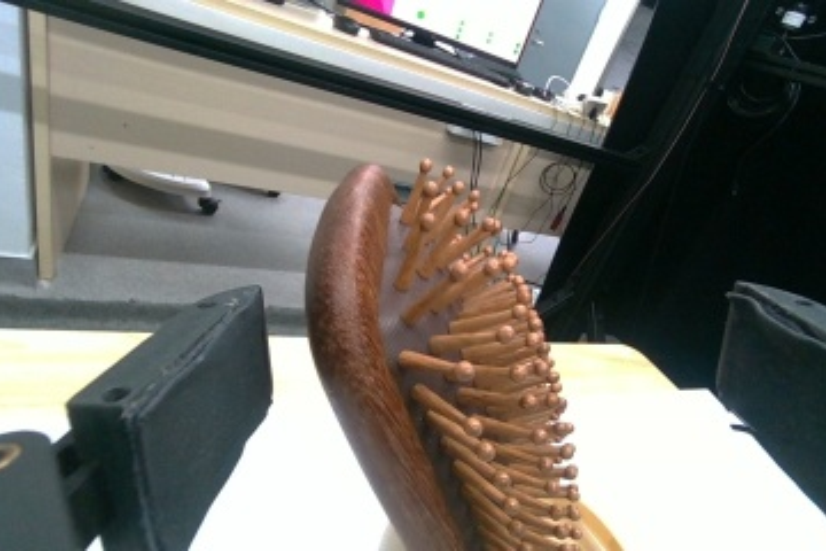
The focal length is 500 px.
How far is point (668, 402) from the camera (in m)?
0.48
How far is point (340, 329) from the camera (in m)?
0.07
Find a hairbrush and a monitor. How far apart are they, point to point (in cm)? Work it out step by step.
Hairbrush: at (430, 350), depth ≈ 7.7 cm
Monitor: at (485, 28), depth ≈ 160.1 cm
Offset in the image plane ≈ 81.9 cm
Depth offset = 160.1 - 7.7 = 152.4 cm
Distance = sqrt(offset in the image plane^2 + depth offset^2) = sqrt(81.9^2 + 152.4^2) = 173.0 cm
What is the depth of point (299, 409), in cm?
31.9
